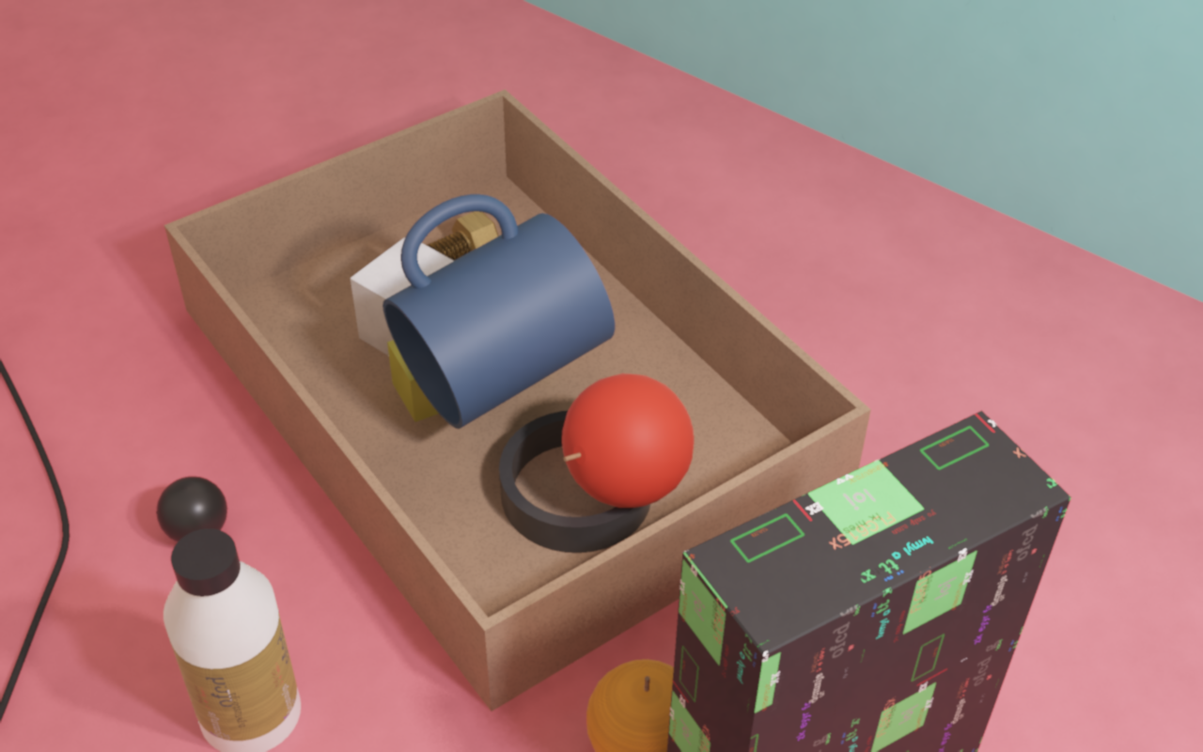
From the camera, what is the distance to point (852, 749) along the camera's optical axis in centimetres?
67.7

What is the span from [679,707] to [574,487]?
246 millimetres

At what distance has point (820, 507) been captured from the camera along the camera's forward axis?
24.27 inches

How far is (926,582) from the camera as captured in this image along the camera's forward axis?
60.1cm

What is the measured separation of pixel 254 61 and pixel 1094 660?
0.79 meters

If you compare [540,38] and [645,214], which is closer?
[645,214]

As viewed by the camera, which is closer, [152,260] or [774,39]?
[152,260]

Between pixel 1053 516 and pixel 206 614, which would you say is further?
pixel 206 614

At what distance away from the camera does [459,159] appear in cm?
106.8

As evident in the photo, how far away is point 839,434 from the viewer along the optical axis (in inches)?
33.22

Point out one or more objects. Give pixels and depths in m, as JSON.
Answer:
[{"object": "mug", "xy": [495, 310], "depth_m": 0.839}]

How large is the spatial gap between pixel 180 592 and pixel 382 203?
0.41m

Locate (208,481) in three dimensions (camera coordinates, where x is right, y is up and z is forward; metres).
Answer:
(-0.227, -0.061, 0.860)

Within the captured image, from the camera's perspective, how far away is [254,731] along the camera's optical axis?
2.497ft

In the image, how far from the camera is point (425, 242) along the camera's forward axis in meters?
1.05

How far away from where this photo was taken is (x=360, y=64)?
1.21 m

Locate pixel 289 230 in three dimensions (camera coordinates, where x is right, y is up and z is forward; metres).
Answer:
(-0.212, 0.098, 1.013)

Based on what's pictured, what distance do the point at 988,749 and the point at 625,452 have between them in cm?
24.6
